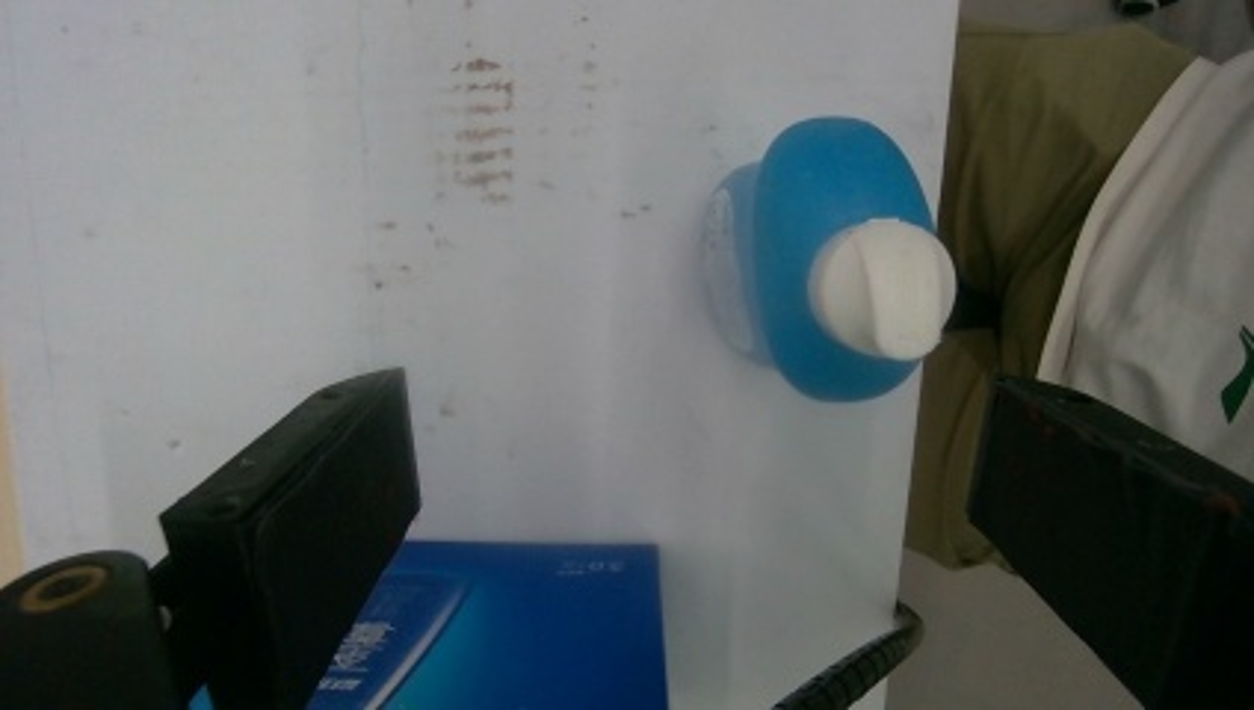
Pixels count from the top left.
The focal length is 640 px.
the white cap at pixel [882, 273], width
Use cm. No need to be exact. 3 centimetres
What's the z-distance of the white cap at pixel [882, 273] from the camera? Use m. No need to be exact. 0.15 metres
